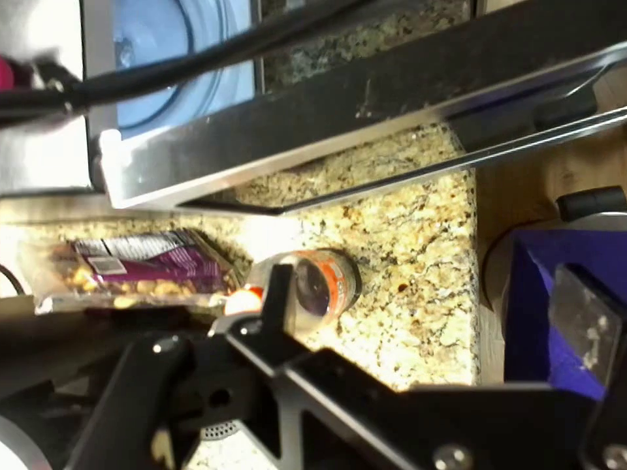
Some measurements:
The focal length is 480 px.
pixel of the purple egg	No purple egg visible
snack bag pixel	(138, 265)
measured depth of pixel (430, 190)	488 millimetres
